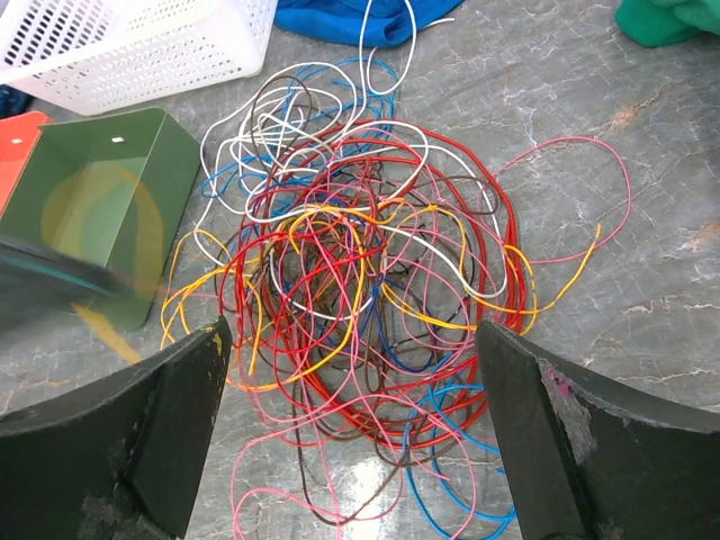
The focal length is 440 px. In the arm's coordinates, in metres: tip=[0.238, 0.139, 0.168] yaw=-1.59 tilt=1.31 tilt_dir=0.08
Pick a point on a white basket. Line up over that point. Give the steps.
White basket: at (91, 56)
Spot straight below the gripper: (441, 394)
Offset right in the image ~ -0.279 m
Offset up in the image ~ 0.311 m
Image right, in the arm's axes = (cos(yaw), sin(yaw)) = (cos(-1.59), sin(-1.59)) = (-0.019, -1.000)
Image up, in the arm's axes = (-sin(yaw), cos(yaw)) = (1.000, -0.019)
Move = offset right * image right + offset up * image up = -0.279 * (-0.019, -1.000) + 0.311 * (1.000, -0.019) = (0.316, 0.273) m
Target = tip + move = (0.238, 0.139) + (0.316, 0.273) = (0.554, 0.412) m
Distance to move = sqrt(0.316**2 + 0.273**2) = 0.418 m
Lined up before the move (within 0.02 m)? 0.418 >= 0.02, so no
